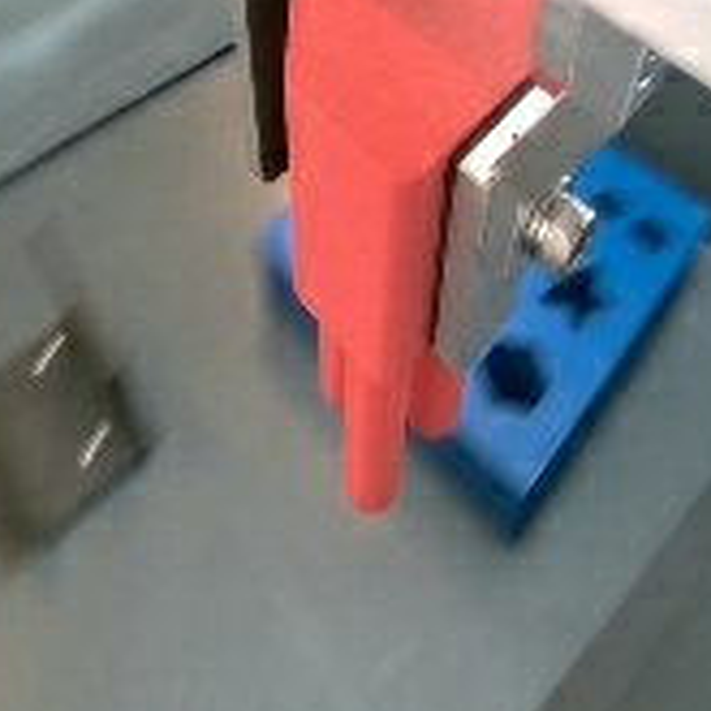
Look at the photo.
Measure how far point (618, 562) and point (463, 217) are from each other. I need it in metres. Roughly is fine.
0.35 m

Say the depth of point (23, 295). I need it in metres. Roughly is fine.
0.52 m

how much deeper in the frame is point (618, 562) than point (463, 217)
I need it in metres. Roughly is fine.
0.30 m

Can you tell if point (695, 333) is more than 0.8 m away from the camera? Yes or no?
No

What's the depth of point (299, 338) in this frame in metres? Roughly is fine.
0.50 m

